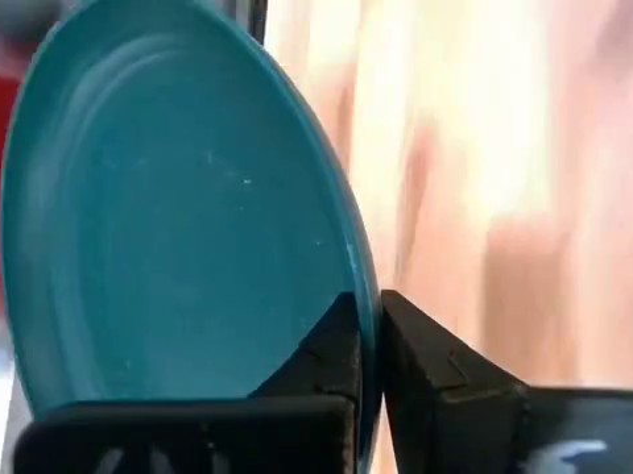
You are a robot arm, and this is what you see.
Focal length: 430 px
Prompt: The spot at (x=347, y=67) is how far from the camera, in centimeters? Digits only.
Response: 29.7

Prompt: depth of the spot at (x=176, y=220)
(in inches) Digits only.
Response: 6.2

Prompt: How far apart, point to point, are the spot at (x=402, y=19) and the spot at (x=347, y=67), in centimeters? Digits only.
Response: 4.7

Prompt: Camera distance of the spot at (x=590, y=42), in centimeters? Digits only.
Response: 20.4

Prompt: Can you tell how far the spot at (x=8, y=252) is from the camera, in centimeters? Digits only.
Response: 19.9

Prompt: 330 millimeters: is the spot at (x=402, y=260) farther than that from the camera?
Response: no

